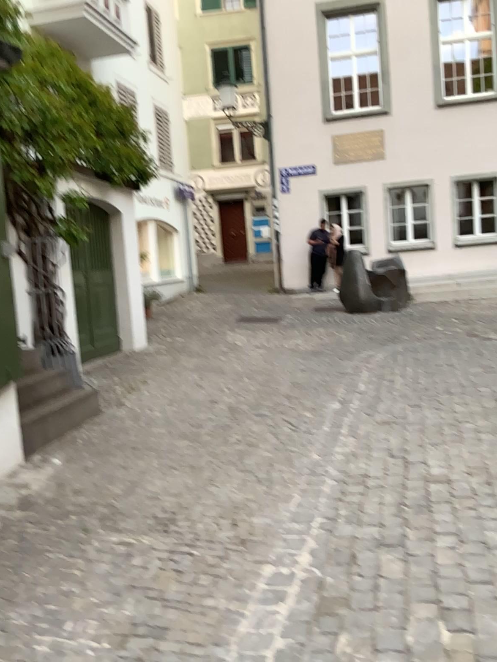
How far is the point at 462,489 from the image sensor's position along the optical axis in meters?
3.85

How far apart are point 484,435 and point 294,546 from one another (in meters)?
2.03

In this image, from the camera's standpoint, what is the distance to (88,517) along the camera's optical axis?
3666 mm

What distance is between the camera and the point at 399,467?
169 inches

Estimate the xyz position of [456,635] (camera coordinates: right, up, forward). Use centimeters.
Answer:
(76, -111, 249)

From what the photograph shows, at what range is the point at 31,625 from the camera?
2.67 meters

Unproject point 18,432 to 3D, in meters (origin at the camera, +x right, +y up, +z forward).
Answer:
(-1.57, -0.69, 4.58)

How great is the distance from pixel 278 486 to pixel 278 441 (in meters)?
0.84

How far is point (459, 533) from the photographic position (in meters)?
3.31

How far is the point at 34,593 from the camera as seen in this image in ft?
9.53

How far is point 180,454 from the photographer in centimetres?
466

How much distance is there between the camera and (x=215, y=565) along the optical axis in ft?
10.3

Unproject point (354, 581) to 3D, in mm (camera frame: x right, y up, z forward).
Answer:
(458, -1080, 2934)

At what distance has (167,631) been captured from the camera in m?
2.62
